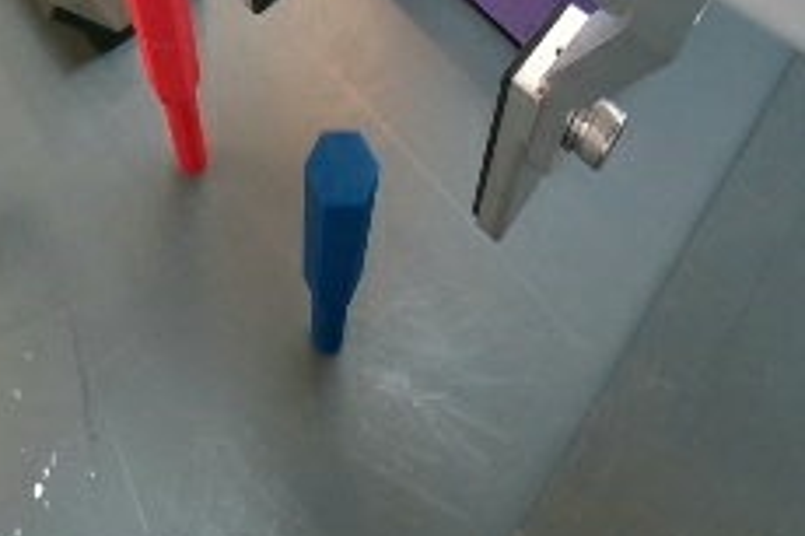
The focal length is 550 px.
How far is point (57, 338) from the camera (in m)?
0.237
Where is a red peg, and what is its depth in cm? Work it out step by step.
Position in the image: (169, 43)
Endpoints: (142, 53), (193, 40)
Size in pixels = √((193 - 142)² + (53 - 40)²) = 53 px
Actual size ≈ 2.0 cm
Distance from the camera = focal length × actual size / size in pixels = 550 × 2.0 / 53 = 20.8 cm
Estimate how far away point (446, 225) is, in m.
0.274
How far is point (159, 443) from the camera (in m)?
0.222
